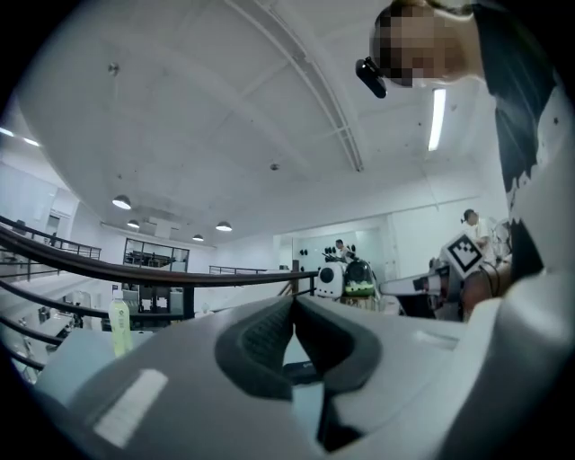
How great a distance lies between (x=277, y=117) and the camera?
2.102m

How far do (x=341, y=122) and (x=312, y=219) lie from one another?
8.037 feet

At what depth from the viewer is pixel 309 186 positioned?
400.3 centimetres

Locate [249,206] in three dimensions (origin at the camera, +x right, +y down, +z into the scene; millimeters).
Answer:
(-1690, -946, 5313)

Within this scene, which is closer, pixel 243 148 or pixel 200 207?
pixel 243 148

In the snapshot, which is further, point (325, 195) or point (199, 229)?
point (199, 229)

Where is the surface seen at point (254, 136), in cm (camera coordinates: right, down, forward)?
(-76.3, -196.0, 246.9)

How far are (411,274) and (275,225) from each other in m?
3.924

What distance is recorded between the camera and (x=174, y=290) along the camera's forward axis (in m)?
5.635

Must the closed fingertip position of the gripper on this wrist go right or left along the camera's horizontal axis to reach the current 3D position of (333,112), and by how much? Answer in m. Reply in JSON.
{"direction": "right", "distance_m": 0.734}

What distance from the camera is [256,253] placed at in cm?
502.4

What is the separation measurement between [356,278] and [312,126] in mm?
2766

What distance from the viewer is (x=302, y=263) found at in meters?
5.772

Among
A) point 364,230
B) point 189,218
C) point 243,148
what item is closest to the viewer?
point 243,148

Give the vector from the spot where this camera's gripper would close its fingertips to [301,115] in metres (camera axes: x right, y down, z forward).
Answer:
(0.180, -2.157, 1.956)

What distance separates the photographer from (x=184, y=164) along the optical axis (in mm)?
2905

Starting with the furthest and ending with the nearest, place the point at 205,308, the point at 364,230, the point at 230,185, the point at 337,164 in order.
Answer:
the point at 364,230
the point at 230,185
the point at 337,164
the point at 205,308

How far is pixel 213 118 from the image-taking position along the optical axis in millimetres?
1940

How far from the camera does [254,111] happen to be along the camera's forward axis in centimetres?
194.2

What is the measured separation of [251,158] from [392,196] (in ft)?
11.503

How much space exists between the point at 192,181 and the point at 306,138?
354.6 cm

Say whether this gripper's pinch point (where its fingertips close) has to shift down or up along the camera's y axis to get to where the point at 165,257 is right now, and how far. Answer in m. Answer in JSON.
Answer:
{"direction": "down", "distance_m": 1.223}

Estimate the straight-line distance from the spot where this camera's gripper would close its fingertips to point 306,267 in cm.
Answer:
577.6

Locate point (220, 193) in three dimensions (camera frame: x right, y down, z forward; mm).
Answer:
(-2448, -1250, 4327)

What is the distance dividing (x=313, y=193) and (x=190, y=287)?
3.761m

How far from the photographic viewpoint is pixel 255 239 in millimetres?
5183

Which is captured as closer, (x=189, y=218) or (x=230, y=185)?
(x=230, y=185)
